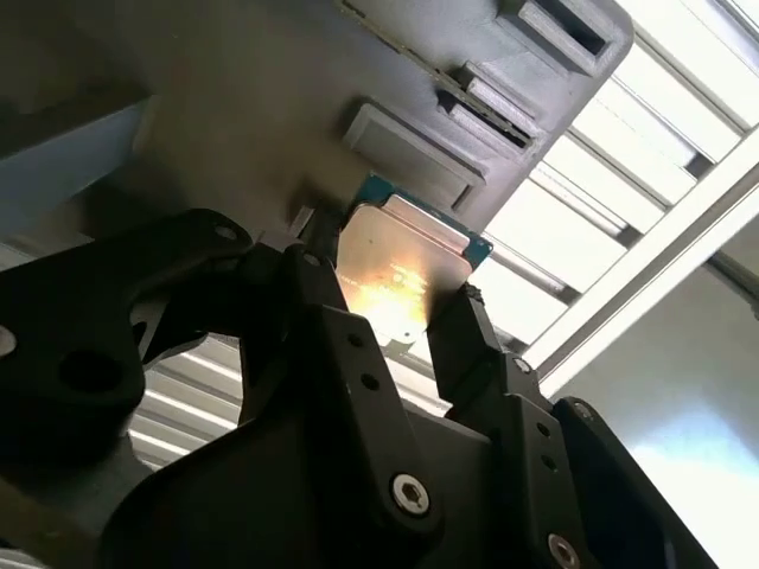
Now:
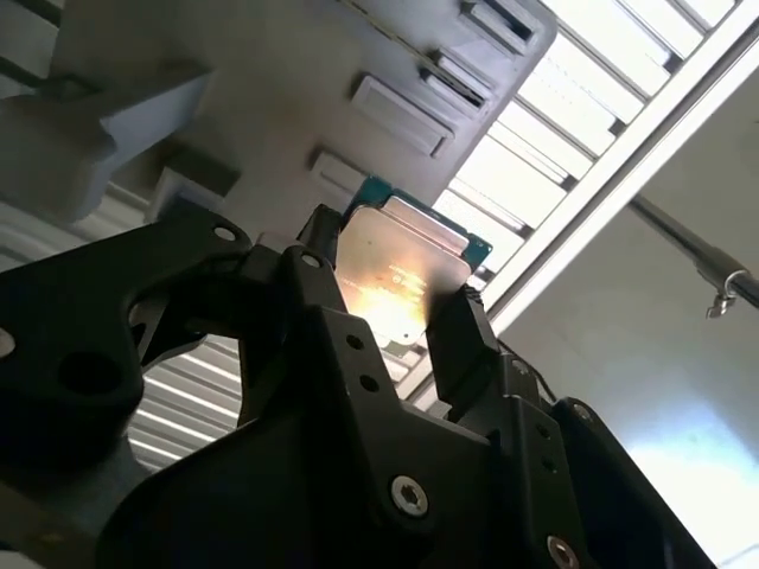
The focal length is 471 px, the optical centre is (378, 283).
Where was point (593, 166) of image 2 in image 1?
[664, 217]
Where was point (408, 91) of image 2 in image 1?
[422, 123]
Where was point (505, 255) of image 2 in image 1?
[545, 323]
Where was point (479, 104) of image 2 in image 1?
[523, 144]
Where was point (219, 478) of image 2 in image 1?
on the gripper
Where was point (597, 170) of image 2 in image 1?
[668, 221]
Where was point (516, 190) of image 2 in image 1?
[561, 246]
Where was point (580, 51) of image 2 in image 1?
[659, 67]
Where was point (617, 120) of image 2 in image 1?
[700, 156]
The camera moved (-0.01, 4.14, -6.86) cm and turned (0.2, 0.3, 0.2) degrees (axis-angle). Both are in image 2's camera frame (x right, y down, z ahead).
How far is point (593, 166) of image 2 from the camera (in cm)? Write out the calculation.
Same point in image 1: (664, 217)
Lens distortion: small
With the camera's turn undone = (664, 217) rotated by (-0.2, -0.3, -0.2) degrees = (660, 218)
Disparity in x = 660 - 593 = 67 px
Pixels from centre = 660 - 378 = 282 px
Depth = (focal length × move right - pixels from centre × move ahead) / disparity = (471 × (-0.01) - 282 × (-6.86)) / 67 = (-4.71 - (-1934.52)) / 67 = 1929.81 / 67 = 28.8 cm
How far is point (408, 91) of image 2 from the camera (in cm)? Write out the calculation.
Same point in image 1: (422, 123)
Lens distortion: small
With the camera's turn undone = (422, 123) rotated by (-0.2, -0.3, -0.2) degrees = (419, 125)
Disparity in y = 125 - 91 = 34 px
Pixels from centre = 125 - 283 = -158 px
Depth = (focal length × move down - pixels from centre × move ahead) / disparity = (471 × 4.14 - (-158) × (-6.86)) / 34 = (1949.94 - 1083.88) / 34 = 866.06 / 34 = 25.5 cm
